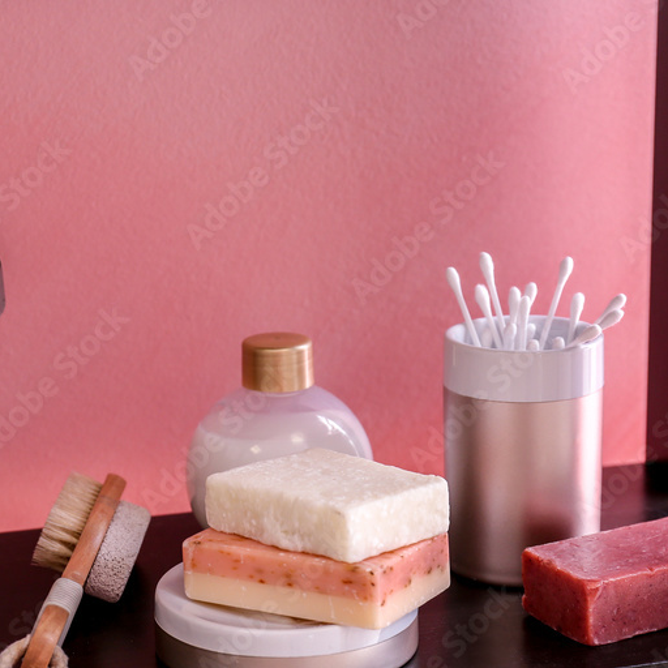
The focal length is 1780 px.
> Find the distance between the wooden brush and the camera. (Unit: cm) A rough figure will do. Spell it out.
Seventy-seven centimetres
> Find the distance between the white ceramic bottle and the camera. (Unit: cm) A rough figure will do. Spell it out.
Eighty-one centimetres
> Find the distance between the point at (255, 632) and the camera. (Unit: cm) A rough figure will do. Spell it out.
Seventy-one centimetres
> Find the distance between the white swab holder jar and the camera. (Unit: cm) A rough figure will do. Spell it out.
Seventy-nine centimetres
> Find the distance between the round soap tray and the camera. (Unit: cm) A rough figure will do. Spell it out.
Seventy-one centimetres
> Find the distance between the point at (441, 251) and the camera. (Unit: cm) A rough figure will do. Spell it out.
Ninety-six centimetres
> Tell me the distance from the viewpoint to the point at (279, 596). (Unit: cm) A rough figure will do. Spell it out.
Seventy-two centimetres
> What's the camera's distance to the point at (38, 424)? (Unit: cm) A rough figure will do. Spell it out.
Ninety-three centimetres
